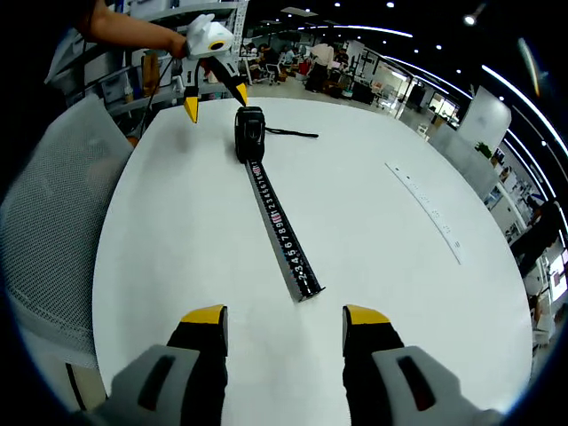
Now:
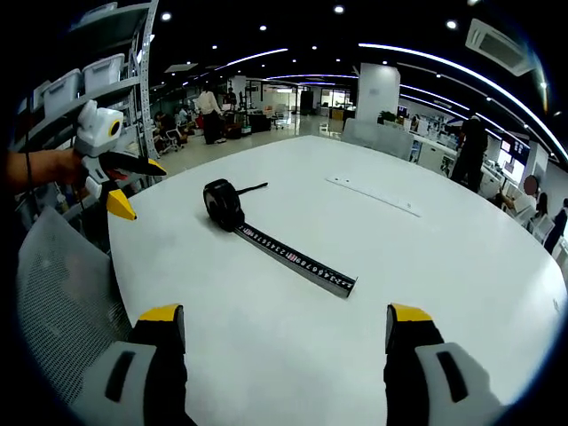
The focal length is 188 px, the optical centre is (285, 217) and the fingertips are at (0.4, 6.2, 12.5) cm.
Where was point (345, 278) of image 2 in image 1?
[313, 278]
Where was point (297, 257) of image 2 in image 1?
[281, 221]
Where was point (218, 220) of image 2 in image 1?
[236, 146]
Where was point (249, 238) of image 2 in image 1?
[253, 176]
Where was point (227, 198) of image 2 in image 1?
[254, 128]
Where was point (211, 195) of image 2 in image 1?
[238, 118]
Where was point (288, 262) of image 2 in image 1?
[268, 221]
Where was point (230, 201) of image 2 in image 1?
[257, 133]
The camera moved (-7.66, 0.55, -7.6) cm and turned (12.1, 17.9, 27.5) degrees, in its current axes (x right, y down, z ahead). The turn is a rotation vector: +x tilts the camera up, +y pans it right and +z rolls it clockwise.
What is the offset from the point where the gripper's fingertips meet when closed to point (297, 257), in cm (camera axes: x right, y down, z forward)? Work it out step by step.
In image 1: (281, 221)
Lens distortion: small
Without the rotation = (281, 221) rotated by (-12.1, -17.9, -27.5) degrees = (234, 278)
Disparity in x = 234 − 297 = -63 px
Pixels from centre = 234 − 285 = -51 px
Depth = (focal length × move right − pixels from centre × move ahead) ÷ disparity = (188 × (-7.66) − (-51) × (-7.6)) ÷ (-63) = (-1440.08 − 387.6) ÷ (-63) = -1827.68 ÷ (-63) = 29.0 cm
Right of the camera = (x − centre x) × depth ÷ focal length = (297 − 285) × 29.0 ÷ 188 = 1.9 cm
Down from the camera = (y − centre y) × depth ÷ focal length = (257 − 217) × 29.0 ÷ 188 = 6.2 cm
From the fingertips = (right, down, depth) − fingertips = (1.9, 6.2, 29.0) − (0.4, 6.2, 12.5) = (1.5, 0.0, 16.5) cm
Between the fingers? no
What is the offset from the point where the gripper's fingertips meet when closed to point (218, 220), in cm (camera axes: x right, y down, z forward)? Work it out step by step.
In image 1: (236, 146)
Lens distortion: small
Without the rotation = (236, 146) rotated by (-12.1, -17.9, -27.5) degrees = (148, 228)
Disparity in x = 148 − 218 = -70 px
Pixels from centre = 148 − 285 = -137 px
Depth = (focal length × move right − pixels from centre × move ahead) ÷ disparity = (188 × (-7.66) − (-137) × (-7.6)) ÷ (-70) = (-1440.08 − 1041.2) ÷ (-70) = -2481.28 ÷ (-70) = 35.4 cm
Right of the camera ≈ -13.2 cm
Down from the camera ≈ 0.6 cm
From the fingertips = (right, down, depth) − fingertips = (-13.2, 0.6, 35.4) − (0.4, 6.2, 12.5) = (-13.6, -5.6, 22.9) cm
Between the fingers? no
